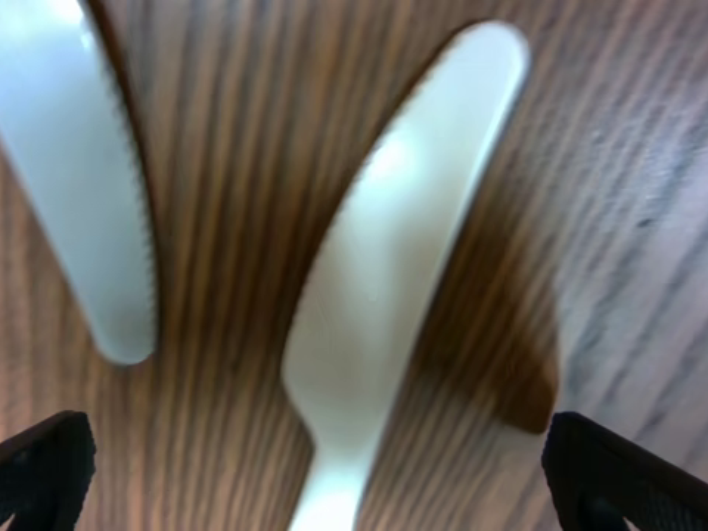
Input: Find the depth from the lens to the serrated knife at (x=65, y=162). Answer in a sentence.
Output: I'd estimate 8.2 centimetres.
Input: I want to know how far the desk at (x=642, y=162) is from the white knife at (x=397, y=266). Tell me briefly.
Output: Looks like 4.3 centimetres.
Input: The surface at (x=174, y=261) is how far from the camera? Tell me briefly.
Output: Depth: 9.0 centimetres.
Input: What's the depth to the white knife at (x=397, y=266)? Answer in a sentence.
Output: I'd say 8.9 centimetres.
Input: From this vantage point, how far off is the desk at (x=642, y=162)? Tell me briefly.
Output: About 8.1 centimetres.
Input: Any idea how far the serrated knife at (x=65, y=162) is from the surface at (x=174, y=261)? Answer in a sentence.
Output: The distance is about 2.6 centimetres.
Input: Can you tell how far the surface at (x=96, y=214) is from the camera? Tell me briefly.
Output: Depth: 8.6 centimetres.
